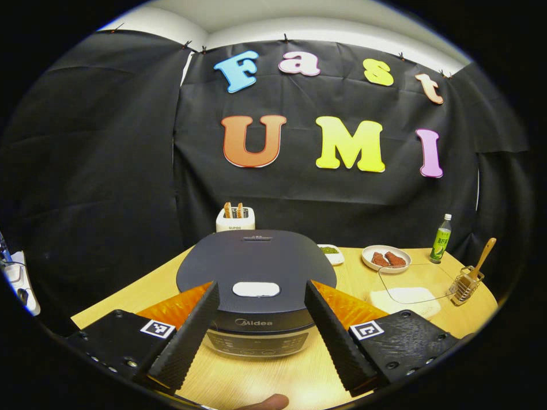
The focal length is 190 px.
* **the rice cooker near (x=255, y=273) distance from viewpoint:** 20 centimetres
* **the spot at (x=280, y=220) → the rice cooker near (x=255, y=273) length:** 61 centimetres
* **depth reading for the spot at (x=293, y=126):** 75 centimetres
* **real distance the spot at (x=409, y=156) to the spot at (x=293, y=126):** 57 centimetres
